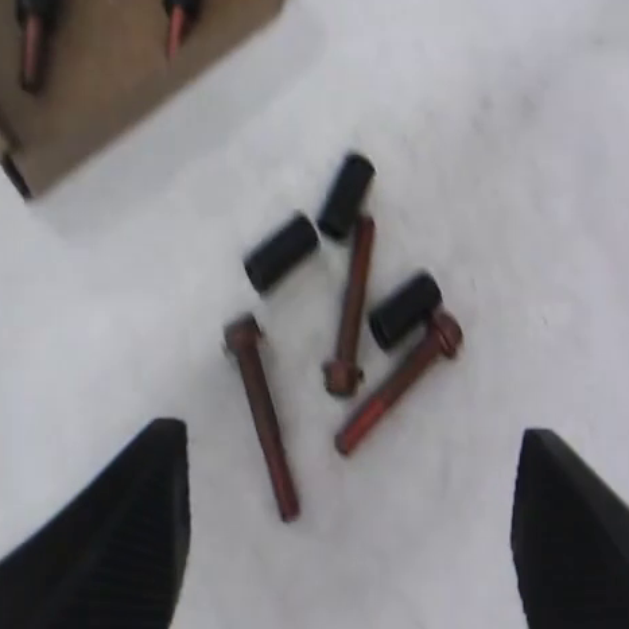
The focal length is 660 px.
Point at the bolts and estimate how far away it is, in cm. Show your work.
Location: (261, 418)
Edge pixels: (238, 319), (283, 520)
Size in pixels = √((283 − 238)² + (520 − 319)²) = 206 px
Real size ≈ 7.5 cm
Depth = focal length × real size / size in pixels = 660 × 7.5 / 206 = 24.0 cm
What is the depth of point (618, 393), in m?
0.287
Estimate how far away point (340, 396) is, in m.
0.261
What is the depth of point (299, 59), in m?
0.298
